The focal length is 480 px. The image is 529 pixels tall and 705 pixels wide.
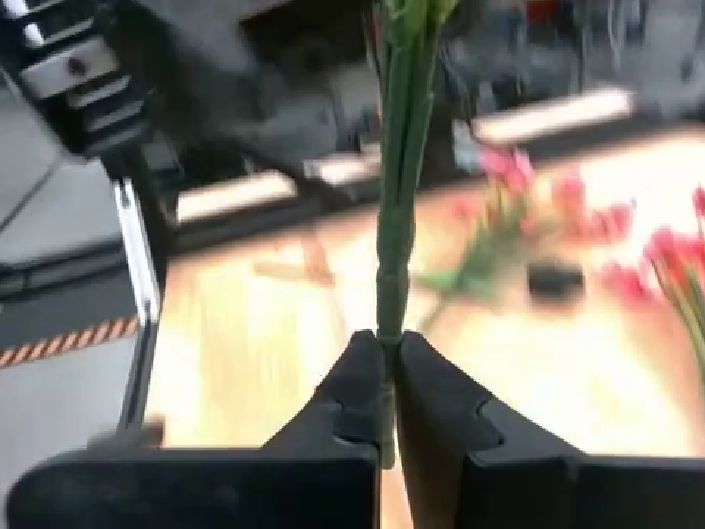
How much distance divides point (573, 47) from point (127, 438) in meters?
4.646

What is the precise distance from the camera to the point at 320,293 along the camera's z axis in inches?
18.67

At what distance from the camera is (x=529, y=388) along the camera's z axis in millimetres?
342

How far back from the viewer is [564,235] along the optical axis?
0.488 m

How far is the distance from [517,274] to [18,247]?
2.927 meters

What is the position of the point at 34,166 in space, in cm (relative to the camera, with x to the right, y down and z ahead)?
(-248.8, -76.4, 365.0)

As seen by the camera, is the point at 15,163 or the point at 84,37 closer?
the point at 84,37

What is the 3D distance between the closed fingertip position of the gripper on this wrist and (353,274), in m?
0.383

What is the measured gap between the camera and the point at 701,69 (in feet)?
10.238

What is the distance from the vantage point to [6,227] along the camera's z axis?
284.3cm

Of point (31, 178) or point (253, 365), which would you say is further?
point (31, 178)

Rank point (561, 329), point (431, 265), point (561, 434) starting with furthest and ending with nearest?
point (431, 265)
point (561, 329)
point (561, 434)

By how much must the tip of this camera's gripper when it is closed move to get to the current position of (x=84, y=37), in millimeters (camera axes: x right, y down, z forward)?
(-94, -91, 39)

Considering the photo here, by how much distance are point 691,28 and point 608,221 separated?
4587 mm

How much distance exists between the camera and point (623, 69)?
3431 millimetres

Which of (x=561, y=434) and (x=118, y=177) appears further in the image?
(x=118, y=177)

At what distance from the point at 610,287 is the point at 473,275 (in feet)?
0.386

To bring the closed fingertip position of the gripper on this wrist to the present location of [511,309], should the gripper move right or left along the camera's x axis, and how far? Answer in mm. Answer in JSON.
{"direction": "right", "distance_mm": 129}

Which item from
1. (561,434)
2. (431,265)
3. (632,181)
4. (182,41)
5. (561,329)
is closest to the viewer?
(182,41)

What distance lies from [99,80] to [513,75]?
224.9cm

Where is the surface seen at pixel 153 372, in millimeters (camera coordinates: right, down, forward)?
(-177, 96, 418)

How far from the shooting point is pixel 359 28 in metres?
0.165

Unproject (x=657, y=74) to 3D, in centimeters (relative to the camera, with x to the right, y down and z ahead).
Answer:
(208.1, -129.8, 323.4)

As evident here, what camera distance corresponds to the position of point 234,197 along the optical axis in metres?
0.664

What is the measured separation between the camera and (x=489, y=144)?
675 mm

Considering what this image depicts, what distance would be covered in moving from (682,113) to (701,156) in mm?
98

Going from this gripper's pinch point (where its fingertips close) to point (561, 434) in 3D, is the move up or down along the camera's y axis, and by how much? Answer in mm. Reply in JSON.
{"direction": "down", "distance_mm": 92}
